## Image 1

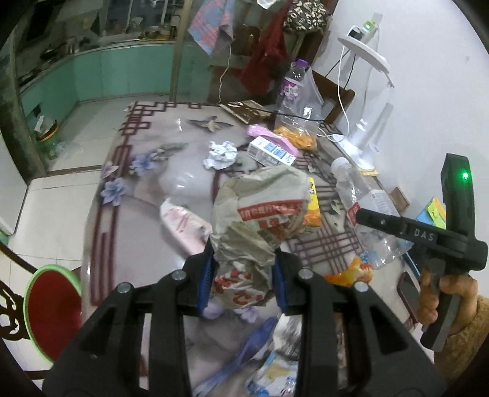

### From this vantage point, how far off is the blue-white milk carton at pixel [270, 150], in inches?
17.3 inches.

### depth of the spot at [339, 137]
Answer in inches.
26.8 inches.

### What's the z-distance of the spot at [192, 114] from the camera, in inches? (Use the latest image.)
21.0 inches.

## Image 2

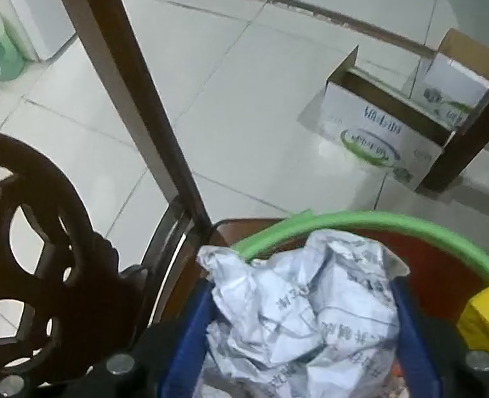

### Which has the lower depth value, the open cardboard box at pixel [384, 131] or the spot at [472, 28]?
The open cardboard box at pixel [384, 131].

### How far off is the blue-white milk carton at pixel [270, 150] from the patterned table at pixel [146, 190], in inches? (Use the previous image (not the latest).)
11.4 inches.

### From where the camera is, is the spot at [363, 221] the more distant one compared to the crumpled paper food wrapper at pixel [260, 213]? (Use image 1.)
Yes.

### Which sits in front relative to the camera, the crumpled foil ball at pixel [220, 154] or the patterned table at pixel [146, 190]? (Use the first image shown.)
The patterned table.

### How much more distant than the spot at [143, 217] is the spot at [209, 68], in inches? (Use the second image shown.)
7.3 inches.

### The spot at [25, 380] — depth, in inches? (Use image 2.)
2.9 inches.

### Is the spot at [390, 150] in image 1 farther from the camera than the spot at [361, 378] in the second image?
Yes.

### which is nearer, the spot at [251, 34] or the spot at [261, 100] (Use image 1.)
The spot at [251, 34].

